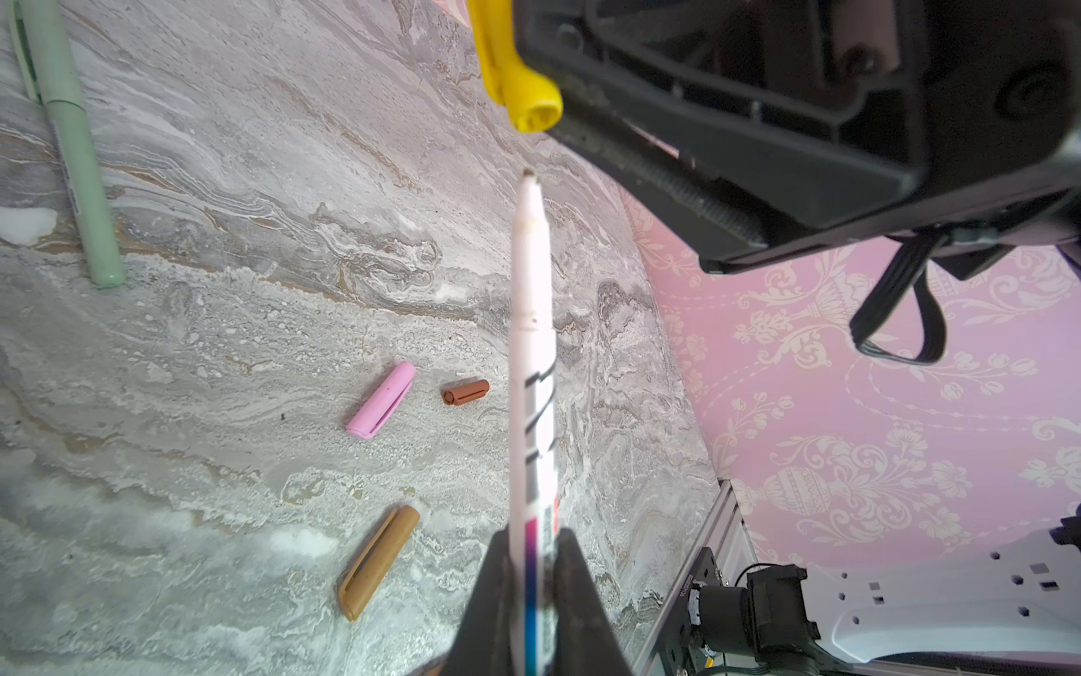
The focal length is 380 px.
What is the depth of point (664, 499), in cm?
51.4
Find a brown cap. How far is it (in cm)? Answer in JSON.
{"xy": [465, 390], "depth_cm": 30.1}
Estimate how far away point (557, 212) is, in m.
0.533
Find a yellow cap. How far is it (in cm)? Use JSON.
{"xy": [518, 76], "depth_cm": 7.4}
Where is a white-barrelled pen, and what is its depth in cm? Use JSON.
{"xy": [530, 362], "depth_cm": 7.8}
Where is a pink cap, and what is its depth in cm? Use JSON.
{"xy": [382, 399], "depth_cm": 24.4}
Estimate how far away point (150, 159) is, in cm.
19.9
